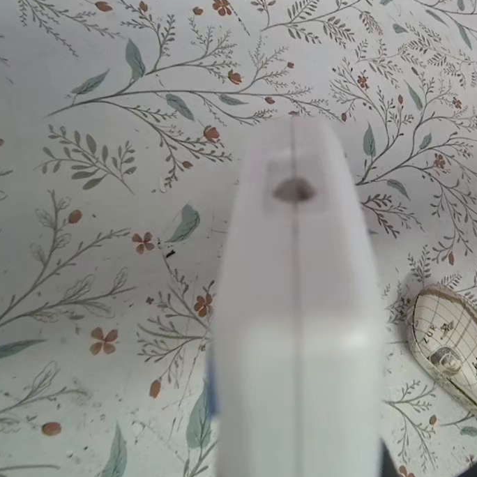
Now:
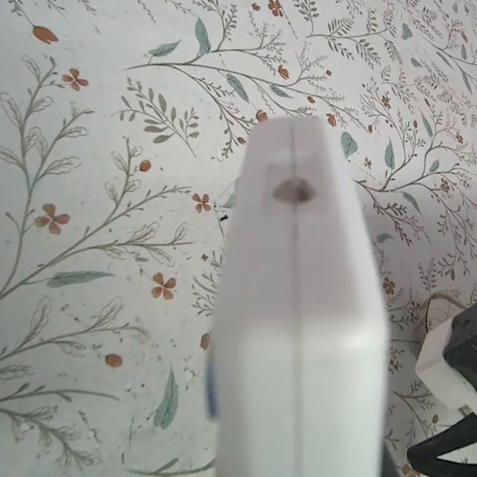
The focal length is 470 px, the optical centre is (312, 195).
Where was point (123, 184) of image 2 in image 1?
[51, 241]
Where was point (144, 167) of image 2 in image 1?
[74, 218]
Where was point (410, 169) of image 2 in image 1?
[395, 152]
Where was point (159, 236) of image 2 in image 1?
[95, 289]
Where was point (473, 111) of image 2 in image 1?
[473, 69]
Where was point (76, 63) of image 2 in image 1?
out of view
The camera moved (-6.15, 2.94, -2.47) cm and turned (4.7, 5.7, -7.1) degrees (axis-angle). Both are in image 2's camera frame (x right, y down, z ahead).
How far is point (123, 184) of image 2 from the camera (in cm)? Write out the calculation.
Same point in image 1: (51, 241)
Lens distortion: small
Corrected for the turn = (51, 241) rotated by (-4.7, -5.7, 7.1) degrees = (-23, 246)
Parallax in x = -23 − 123 = -146 px
Pixels from centre = -23 − 312 = -335 px
Depth = (focal length × move right − pixels from centre × move ahead) ÷ parallax = (470 × (-6.15) − (-335) × (-2.47)) ÷ (-146) = (-2890.5 − 827.45) ÷ (-146) = -3717.95 ÷ (-146) = 25.5 cm
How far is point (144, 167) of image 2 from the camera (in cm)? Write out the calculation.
Same point in image 1: (74, 218)
Lens distortion: small
Corrected for the turn = (74, 218) rotated by (-4.7, -5.7, 7.1) degrees = (7, 225)
Parallax in x = 7 − 144 = -137 px
Pixels from centre = 7 − 312 = -305 px
Depth = (focal length × move right − pixels from centre × move ahead) ÷ parallax = (470 × (-6.15) − (-305) × (-2.47)) ÷ (-137) = (-2890.5 − 753.35) ÷ (-137) = -3643.85 ÷ (-137) = 26.6 cm
